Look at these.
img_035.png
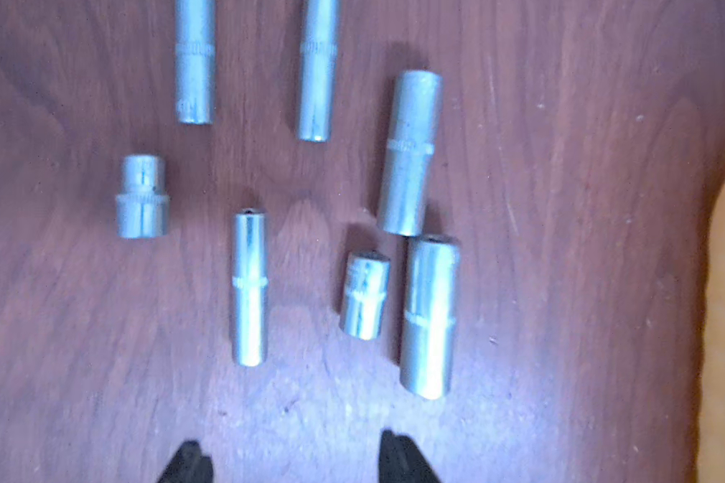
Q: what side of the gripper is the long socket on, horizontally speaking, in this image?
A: left
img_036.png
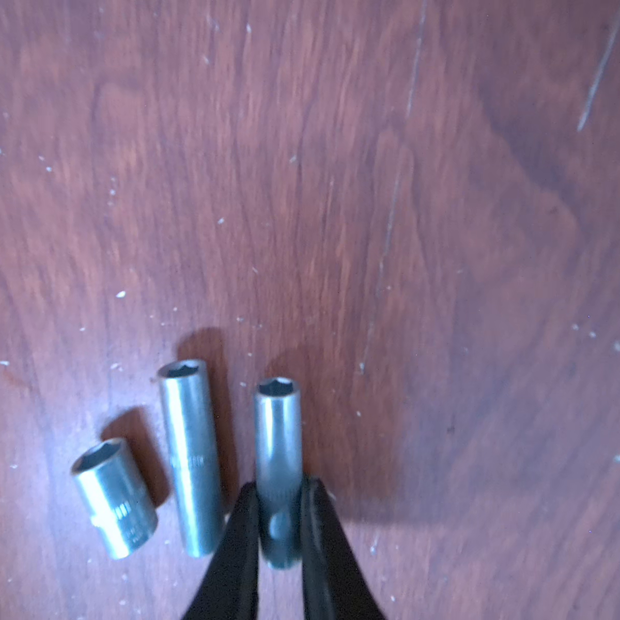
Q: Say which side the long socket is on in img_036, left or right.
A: left
